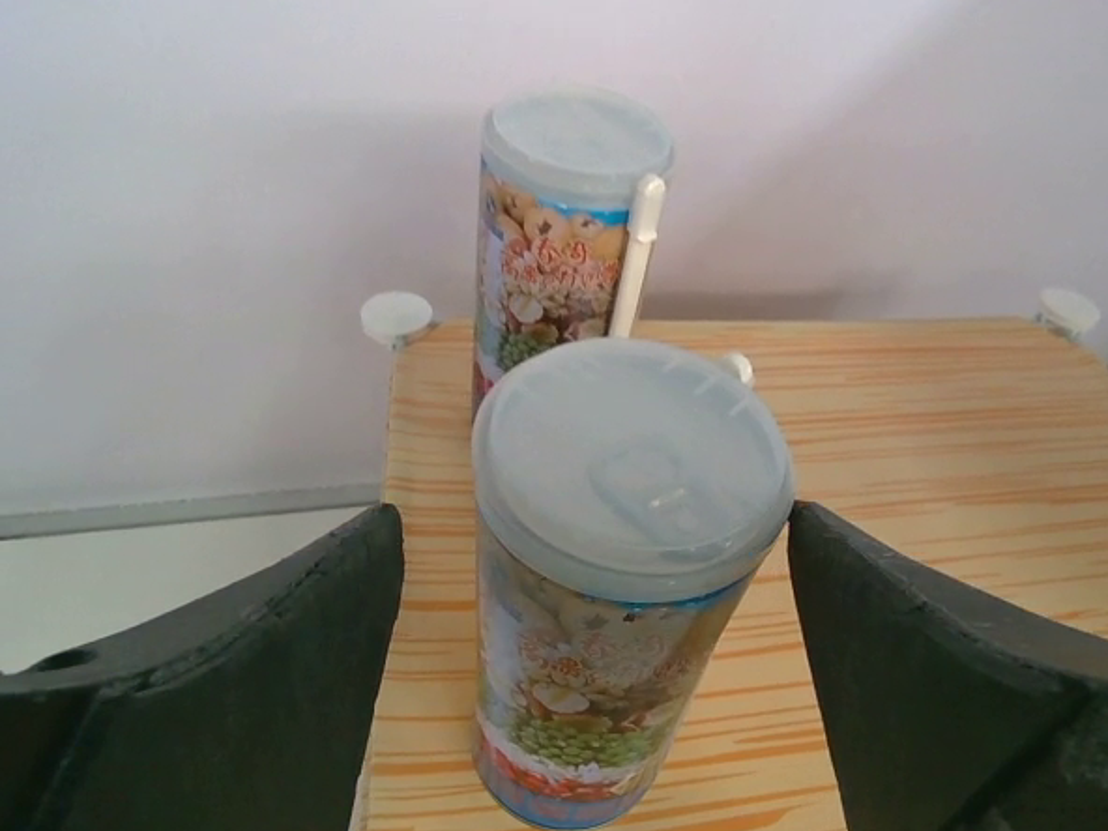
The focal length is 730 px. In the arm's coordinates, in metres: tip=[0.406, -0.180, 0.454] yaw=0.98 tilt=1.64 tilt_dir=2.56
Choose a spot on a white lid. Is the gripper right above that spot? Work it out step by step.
White lid: pixel (633, 474)
Spot straight below the gripper: (593, 524)
Gap right in the image ≈ 0.007 m
Gap up in the image ≈ 0.001 m
Image right, in the arm's axes = (cos(yaw), sin(yaw)) = (cos(0.98), sin(0.98)) = (0.557, 0.830)
Image up, in the arm's axes = (-sin(yaw), cos(yaw)) = (-0.830, 0.557)
Move = gap right * image right + gap up * image up = 0.007 * (0.557, 0.830) + 0.001 * (-0.830, 0.557) = (0.003, 0.006) m
Goal = tip + move = (0.406, -0.180) + (0.003, 0.006) = (0.409, -0.174) m
Distance to move = sqrt(0.003^2 + 0.006^2) = 0.007 m
Lined up (within 0.02 m)? 0.007 < 0.02, so yes
